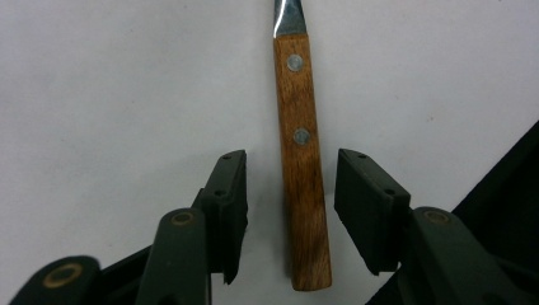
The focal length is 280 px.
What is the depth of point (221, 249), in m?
0.073
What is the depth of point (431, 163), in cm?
11.8
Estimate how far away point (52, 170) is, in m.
0.112
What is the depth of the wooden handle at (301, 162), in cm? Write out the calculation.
True size: about 1.4 cm
Edge pixels: (283, 164), (319, 161)
Size in the image = sqrt((319 - 283)^2 + (164 - 161)^2) = 36 px
Depth = focal length * true size / size in the image = 280 * 1.4 / 36 = 10.9 cm
